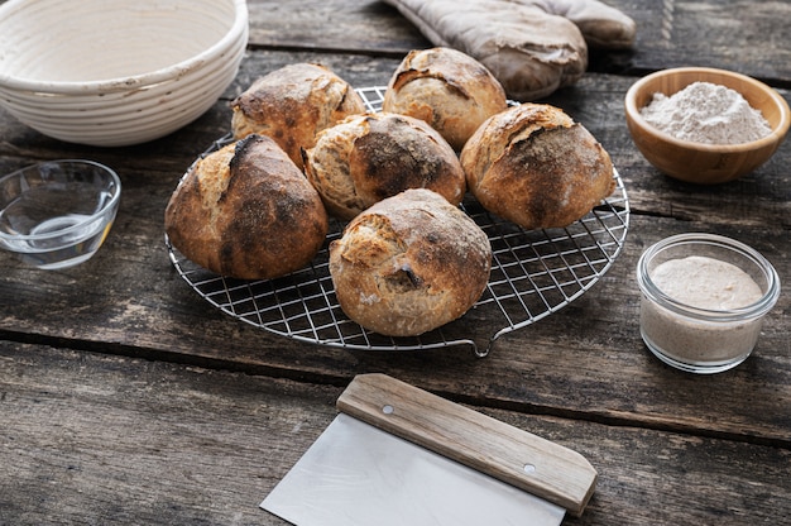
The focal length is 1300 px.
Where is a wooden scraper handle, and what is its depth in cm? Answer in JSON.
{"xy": [471, 440], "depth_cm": 71.1}
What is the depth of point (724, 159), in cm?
86.7
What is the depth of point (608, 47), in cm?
107.9
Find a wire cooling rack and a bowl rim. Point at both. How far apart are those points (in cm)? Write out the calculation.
Wire cooling rack: pixel (503, 300), depth ≈ 81.2 cm
Bowl rim: pixel (708, 147), depth ≈ 86.6 cm
Offset in the image plane ≈ 17.3 cm
Depth offset = 86.6 - 81.2 = 5.4 cm
Total distance = √(offset in the image plane² + depth offset²) = √(17.3² + 5.4²) = 18.1 cm
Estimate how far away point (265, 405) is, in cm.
75.5
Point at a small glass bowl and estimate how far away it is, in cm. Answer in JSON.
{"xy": [696, 323], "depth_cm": 74.3}
